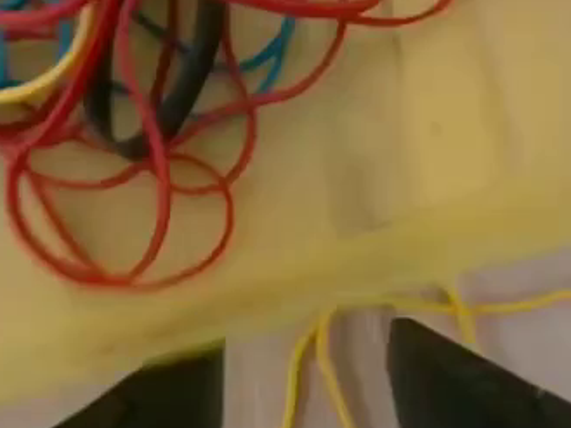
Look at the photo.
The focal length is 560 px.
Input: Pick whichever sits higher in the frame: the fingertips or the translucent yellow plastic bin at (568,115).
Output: The translucent yellow plastic bin at (568,115)
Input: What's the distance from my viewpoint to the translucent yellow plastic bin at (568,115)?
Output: Around 13.2 centimeters
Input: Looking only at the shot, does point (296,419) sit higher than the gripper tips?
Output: No
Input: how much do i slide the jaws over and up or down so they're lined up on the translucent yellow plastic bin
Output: Right 6.3 centimeters, up 3.9 centimeters
